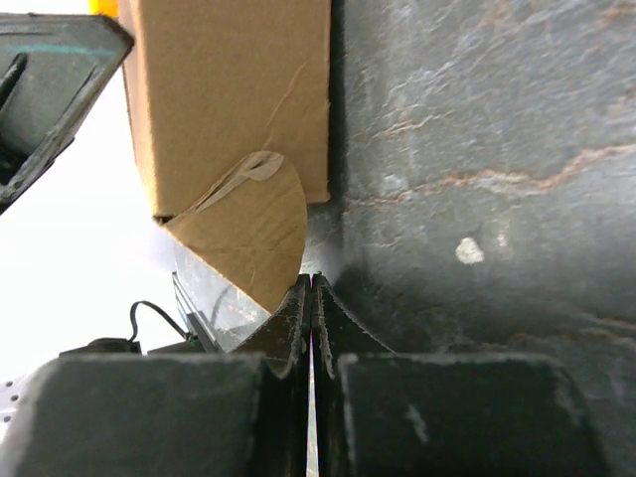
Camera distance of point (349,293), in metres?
About 0.139 m.

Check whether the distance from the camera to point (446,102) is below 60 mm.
Nope

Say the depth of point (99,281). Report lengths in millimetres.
Roughly 671 mm.

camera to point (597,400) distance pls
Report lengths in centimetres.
I'd say 6.7 cm.

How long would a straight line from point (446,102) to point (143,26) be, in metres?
0.076 m or so.

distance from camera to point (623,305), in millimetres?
I'd estimate 61 mm.

